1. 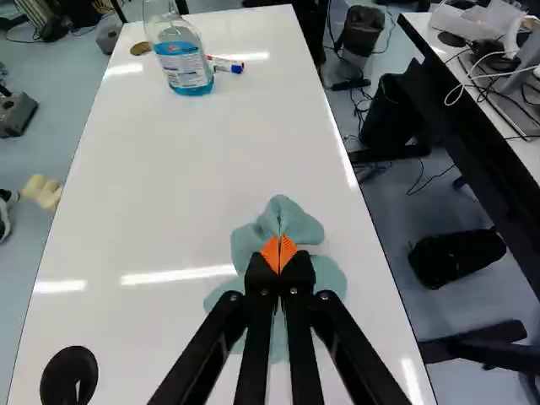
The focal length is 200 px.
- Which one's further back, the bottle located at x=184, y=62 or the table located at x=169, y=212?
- The bottle.
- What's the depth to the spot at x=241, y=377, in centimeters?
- Around 8.4cm.
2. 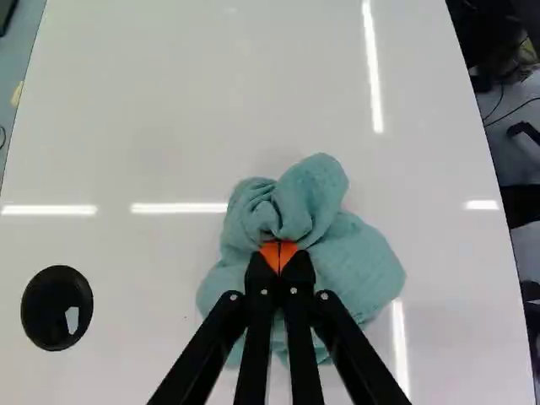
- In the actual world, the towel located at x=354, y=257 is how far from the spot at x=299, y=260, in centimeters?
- Around 5.8cm.
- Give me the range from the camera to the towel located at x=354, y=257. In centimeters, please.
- Around 17.9cm.
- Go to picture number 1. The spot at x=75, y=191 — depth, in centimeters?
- Around 39.4cm.
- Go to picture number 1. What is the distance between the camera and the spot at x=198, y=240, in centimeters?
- Around 35.4cm.
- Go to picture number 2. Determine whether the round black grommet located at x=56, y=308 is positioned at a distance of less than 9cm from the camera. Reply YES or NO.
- NO.
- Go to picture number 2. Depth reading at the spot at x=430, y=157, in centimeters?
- Around 23.4cm.
